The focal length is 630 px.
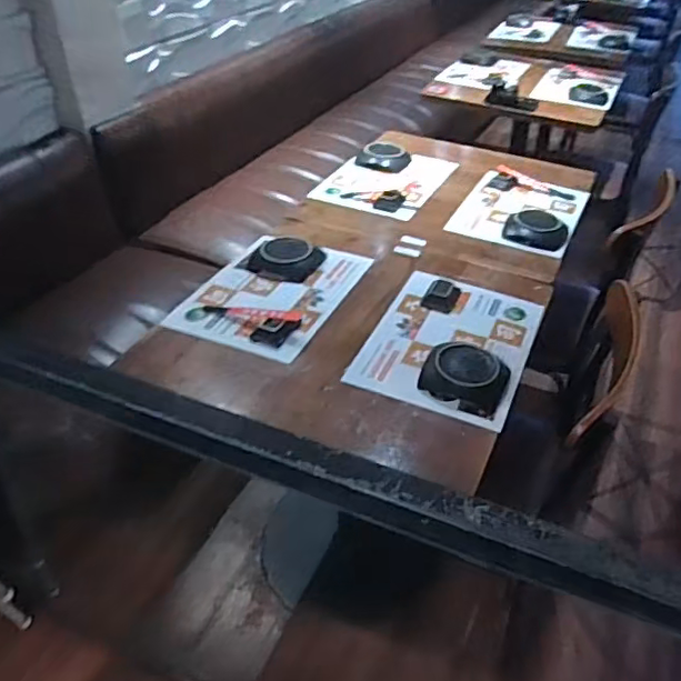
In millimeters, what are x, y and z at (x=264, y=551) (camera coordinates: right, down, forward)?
(-198, 558, 1675)

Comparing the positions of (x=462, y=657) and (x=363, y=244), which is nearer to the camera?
(x=462, y=657)

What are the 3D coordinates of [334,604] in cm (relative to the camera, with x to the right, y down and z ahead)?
(-1.2, 64.1, 152.8)

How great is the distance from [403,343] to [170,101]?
1512 millimetres

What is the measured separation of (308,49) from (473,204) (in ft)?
4.781

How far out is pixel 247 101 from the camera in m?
2.537

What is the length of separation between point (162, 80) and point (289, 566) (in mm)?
1646

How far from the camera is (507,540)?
0.706 meters

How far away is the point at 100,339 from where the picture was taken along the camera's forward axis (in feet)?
5.349

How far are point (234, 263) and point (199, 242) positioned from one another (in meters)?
0.699

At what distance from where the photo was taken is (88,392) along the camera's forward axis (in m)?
0.871

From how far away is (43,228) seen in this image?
1.728m

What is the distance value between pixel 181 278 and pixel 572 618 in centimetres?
135.3

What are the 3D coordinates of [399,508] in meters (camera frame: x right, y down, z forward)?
(0.071, 0.200, 0.748)

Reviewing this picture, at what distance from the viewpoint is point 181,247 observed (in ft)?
6.668

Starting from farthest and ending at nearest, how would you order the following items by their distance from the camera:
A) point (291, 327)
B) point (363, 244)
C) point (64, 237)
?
point (64, 237) → point (363, 244) → point (291, 327)

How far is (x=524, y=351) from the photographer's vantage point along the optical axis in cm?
121.2

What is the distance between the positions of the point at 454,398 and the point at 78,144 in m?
1.405

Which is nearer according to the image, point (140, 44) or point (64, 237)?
point (64, 237)

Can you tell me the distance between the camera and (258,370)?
1.158 metres

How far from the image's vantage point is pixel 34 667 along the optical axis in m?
1.475

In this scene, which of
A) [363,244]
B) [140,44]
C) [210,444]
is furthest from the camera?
[140,44]

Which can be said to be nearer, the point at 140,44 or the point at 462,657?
the point at 462,657
